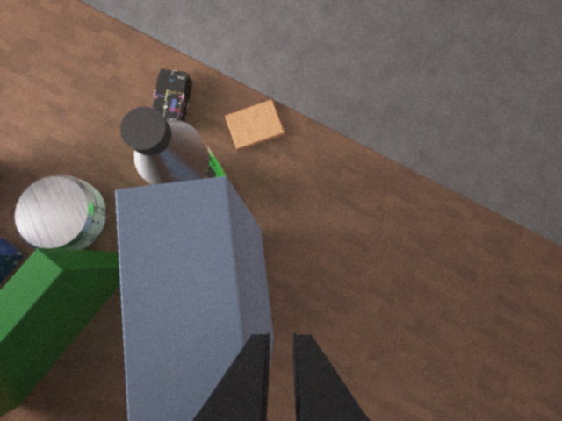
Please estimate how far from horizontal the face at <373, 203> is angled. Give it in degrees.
0
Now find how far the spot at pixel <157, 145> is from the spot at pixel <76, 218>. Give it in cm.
20
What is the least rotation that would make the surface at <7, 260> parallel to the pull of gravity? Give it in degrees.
0
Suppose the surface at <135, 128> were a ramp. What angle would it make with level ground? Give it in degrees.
0
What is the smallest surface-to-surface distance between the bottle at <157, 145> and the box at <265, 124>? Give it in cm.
3
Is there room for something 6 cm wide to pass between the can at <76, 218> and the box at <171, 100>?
yes
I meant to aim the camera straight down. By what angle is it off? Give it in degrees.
8
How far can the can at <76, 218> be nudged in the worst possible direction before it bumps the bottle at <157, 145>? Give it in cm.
9
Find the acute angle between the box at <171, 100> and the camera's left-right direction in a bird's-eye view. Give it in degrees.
82
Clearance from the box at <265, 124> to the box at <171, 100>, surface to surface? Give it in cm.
5
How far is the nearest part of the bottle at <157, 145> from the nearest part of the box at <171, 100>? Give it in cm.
4
